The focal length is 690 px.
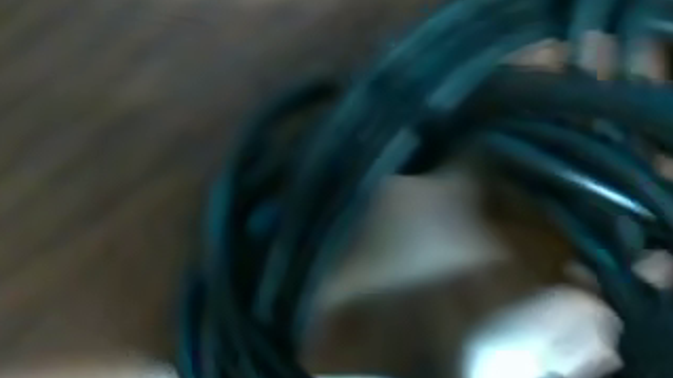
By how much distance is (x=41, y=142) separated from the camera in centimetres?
14.1

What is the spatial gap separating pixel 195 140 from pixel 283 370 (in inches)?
2.08

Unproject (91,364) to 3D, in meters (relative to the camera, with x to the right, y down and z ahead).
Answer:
(-0.053, 0.038, 0.144)

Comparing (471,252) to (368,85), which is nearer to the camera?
(368,85)

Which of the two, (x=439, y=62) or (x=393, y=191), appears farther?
(x=393, y=191)

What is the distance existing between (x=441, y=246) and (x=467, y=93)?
0.154ft

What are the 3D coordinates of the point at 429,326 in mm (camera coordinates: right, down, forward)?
(22, 32, 157)

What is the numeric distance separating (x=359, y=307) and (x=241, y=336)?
0.04 m

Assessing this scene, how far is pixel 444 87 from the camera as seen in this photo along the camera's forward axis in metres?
0.12

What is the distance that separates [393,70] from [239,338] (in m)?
0.06

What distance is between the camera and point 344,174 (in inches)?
4.76

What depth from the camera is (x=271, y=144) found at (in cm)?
13.1

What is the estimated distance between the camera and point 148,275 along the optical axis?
0.14 meters

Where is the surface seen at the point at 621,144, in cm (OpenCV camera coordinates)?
(4.9, -0.7, 12.0)

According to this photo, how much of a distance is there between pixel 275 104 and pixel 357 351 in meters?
0.06

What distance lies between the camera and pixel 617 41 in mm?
123

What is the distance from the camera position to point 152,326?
0.478ft

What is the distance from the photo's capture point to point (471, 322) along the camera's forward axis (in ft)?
0.52

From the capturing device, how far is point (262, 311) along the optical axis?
0.12m
